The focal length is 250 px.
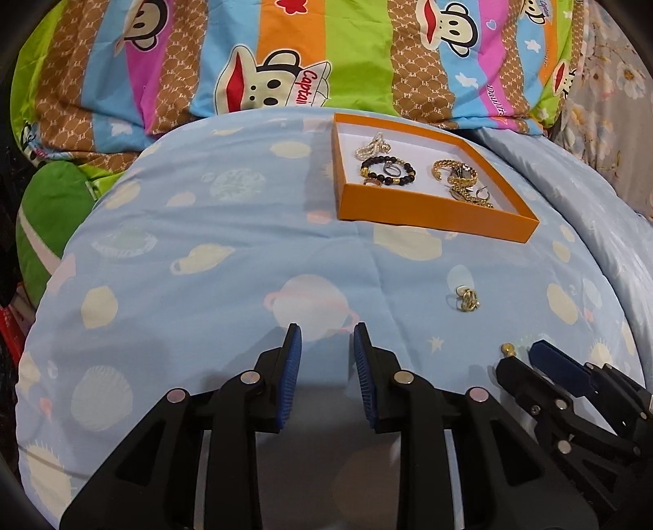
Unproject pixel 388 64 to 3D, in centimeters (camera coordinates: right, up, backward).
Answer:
(12.9, 41.9, -38.9)

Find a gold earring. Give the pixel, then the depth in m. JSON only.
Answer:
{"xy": [467, 301], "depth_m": 0.150}

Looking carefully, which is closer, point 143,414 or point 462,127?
point 143,414

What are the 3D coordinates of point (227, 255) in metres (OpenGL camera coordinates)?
(-0.066, 0.007, -0.159)

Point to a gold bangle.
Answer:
[455, 171]

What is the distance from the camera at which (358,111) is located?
15.37 inches

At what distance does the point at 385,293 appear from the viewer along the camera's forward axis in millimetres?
151

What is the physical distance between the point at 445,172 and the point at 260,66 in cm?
36.3

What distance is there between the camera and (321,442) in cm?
9.3

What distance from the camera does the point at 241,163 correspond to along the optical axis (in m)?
0.237

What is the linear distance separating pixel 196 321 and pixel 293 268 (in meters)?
0.068

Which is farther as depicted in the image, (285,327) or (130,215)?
(130,215)

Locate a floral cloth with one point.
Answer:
[612,82]

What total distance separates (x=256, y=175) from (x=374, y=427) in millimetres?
227

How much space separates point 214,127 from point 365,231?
298 millimetres

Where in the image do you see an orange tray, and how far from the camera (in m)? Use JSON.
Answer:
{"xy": [429, 208], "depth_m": 0.182}

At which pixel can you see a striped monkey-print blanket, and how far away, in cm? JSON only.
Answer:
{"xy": [327, 61], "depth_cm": 36.5}

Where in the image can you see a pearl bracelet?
(369, 147)

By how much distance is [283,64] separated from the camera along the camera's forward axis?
0.352 metres

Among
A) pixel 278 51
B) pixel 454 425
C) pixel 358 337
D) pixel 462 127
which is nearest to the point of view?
pixel 454 425

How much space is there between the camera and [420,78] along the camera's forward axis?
0.411 metres

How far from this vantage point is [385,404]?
69 mm

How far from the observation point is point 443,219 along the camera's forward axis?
18.9 centimetres
